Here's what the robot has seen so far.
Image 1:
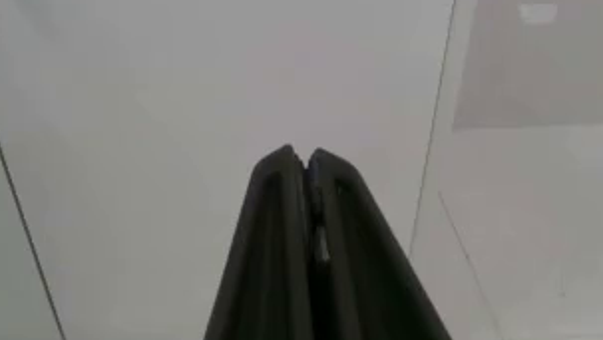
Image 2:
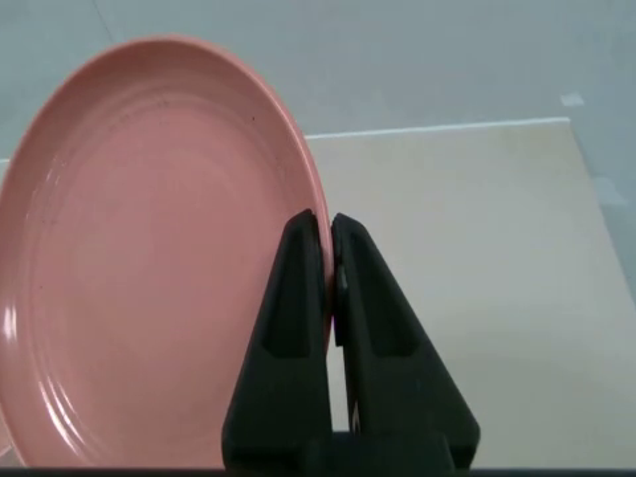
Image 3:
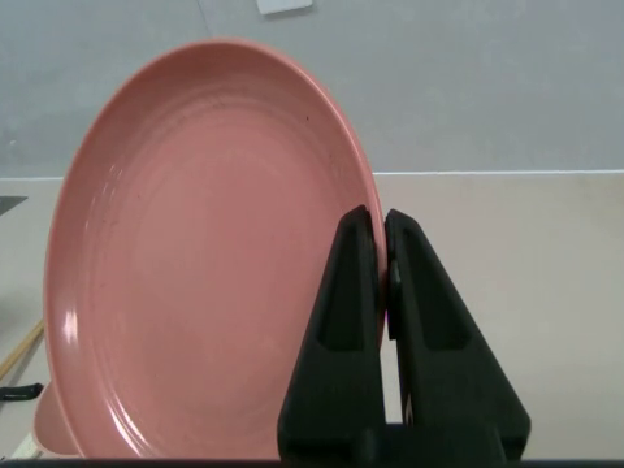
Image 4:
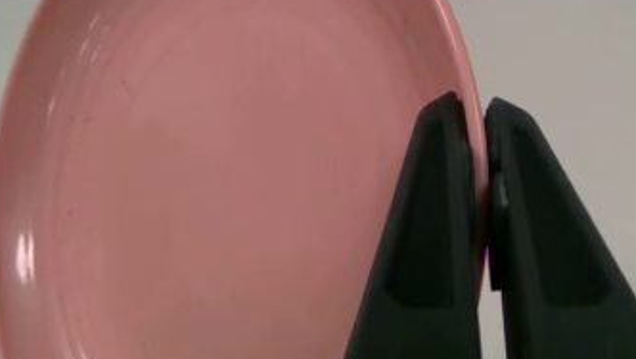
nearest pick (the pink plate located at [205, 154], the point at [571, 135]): The pink plate located at [205, 154].
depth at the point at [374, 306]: 7.8 cm.
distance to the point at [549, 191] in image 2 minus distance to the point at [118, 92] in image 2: 30.8 cm.
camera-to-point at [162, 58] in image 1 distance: 51.1 cm.
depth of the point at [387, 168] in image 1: 60.1 cm.
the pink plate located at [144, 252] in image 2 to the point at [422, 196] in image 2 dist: 38.5 cm.
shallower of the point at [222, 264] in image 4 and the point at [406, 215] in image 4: The point at [406, 215] in image 4.
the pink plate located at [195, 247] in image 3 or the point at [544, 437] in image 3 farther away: The point at [544, 437] in image 3.
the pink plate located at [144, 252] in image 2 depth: 15.9 cm.
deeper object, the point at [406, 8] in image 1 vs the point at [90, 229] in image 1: The point at [90, 229] in image 1.
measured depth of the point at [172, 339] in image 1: 73.7 cm.
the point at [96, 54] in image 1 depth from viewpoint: 50.3 cm.
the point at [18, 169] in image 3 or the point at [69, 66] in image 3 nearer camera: The point at [69, 66] in image 3.
